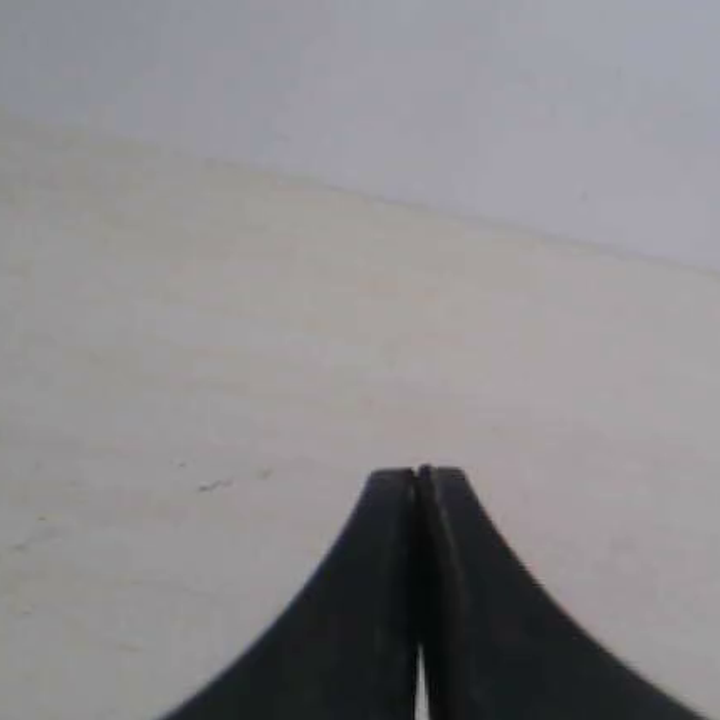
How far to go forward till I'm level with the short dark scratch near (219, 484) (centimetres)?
22.1

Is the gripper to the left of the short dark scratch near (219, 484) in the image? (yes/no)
No.

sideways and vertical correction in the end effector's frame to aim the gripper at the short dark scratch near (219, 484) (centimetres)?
left: 8.7; down: 13.3

